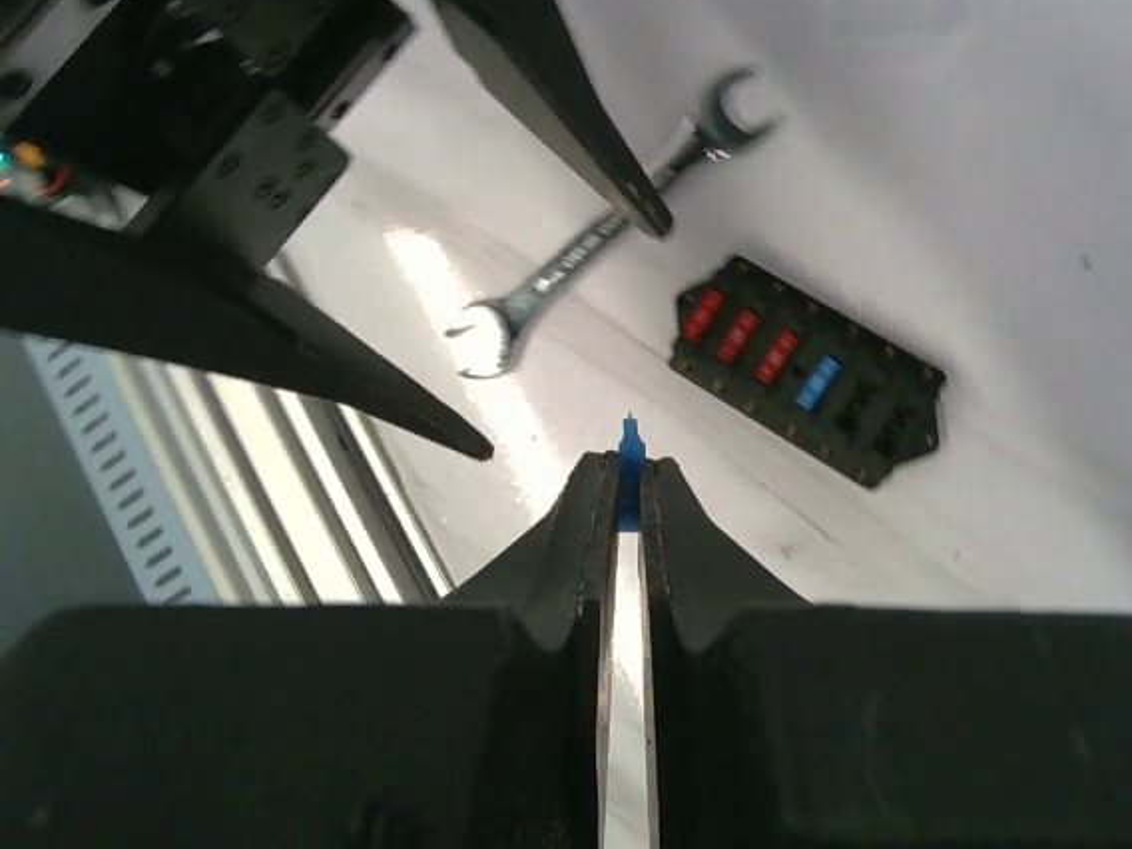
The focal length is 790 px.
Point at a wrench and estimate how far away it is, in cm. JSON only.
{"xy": [710, 136], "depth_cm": 31.0}
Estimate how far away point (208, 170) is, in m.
0.160
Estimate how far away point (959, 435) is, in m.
0.292
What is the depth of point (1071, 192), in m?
0.282
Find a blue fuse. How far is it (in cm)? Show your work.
Position in the image: (826, 371)
Opposite edges: (801, 407), (834, 360)
Apparent size = √((834 - 801)² + (407 - 360)²) = 57 px
Actual size ≈ 2.0 cm
Depth = focal length × actual size / apparent size = 790 × 2.0 / 57 = 27.7 cm
